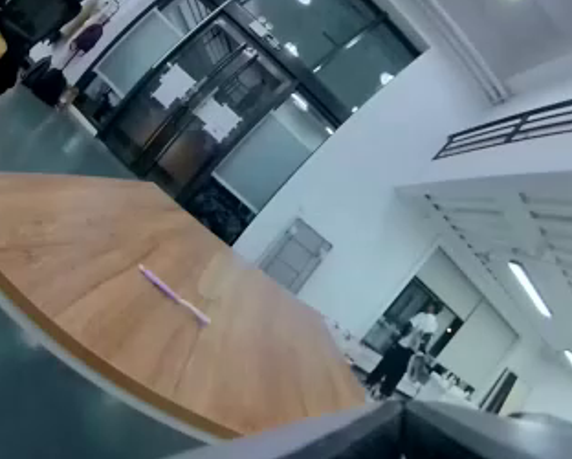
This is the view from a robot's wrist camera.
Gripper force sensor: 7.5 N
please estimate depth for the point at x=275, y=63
About 3.63 metres.
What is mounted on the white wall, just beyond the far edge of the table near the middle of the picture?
It's a grey rectangular panel that looks like a small cabinet door.
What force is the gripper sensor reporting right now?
7.5 N
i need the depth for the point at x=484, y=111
About 3.43 metres.
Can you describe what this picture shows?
A tilted view of a large indoor room shows a wooden table with a thin purple-and-white stick-like item on it, dark-framed glass doors behind, and a person standing in the background near a counter.
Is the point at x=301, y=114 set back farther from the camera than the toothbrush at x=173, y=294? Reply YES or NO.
YES.
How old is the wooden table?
I can't tell the table's age from this photo.
